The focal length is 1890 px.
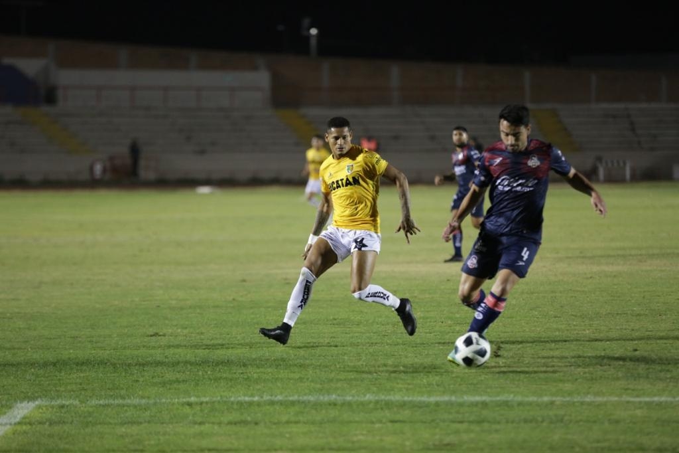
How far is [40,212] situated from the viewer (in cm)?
6203

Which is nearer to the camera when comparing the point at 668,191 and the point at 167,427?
the point at 167,427

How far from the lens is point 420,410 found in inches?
522

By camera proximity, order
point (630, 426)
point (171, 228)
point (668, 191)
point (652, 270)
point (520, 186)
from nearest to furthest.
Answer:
point (630, 426), point (520, 186), point (652, 270), point (171, 228), point (668, 191)

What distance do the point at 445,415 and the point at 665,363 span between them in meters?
3.61

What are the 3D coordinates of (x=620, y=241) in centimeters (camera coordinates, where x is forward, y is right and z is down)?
(3919, 584, 31)

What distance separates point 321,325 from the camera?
68.8ft

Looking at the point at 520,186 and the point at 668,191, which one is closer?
the point at 520,186

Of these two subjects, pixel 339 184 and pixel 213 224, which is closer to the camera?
pixel 339 184

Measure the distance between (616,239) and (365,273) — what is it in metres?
22.4

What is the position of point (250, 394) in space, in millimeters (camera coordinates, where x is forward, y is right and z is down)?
(14375, -680, 1281)

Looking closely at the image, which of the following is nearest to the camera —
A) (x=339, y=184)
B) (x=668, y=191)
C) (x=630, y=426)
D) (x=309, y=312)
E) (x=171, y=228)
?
(x=630, y=426)

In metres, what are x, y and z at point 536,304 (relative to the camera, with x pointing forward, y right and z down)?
(23.39, 2.44, 0.97)

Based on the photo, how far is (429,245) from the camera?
1574 inches

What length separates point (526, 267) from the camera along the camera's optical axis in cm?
1588

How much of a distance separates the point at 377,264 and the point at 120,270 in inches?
182

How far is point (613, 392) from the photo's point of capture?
549 inches

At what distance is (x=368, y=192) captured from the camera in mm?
19016

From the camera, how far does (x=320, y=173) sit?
65.2 ft

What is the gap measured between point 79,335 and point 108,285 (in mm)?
8755

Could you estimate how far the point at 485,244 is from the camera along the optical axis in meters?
16.6

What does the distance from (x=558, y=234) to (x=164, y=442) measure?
31.8m

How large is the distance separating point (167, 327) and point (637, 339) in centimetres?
556
